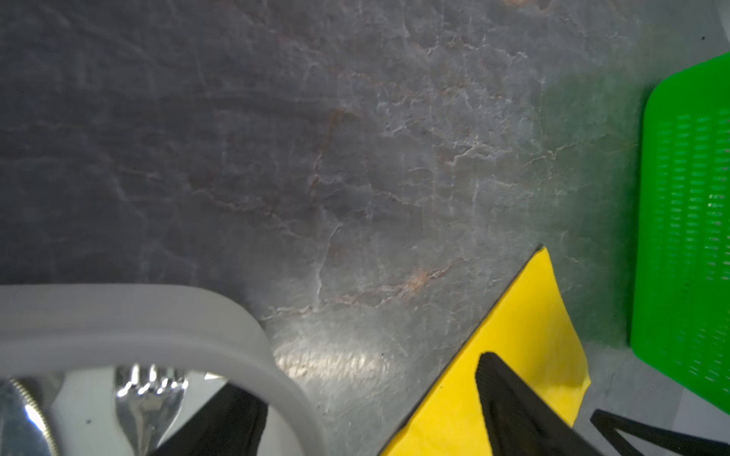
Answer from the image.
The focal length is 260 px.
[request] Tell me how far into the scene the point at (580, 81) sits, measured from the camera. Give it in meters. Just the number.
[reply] 0.207
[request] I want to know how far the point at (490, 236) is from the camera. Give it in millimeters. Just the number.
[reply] 183
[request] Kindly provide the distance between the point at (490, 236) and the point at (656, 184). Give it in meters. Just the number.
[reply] 0.218
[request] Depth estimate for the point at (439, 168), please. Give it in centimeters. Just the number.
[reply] 15.5
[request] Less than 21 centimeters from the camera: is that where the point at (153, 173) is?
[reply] yes
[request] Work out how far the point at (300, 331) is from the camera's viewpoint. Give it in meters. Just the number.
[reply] 0.128
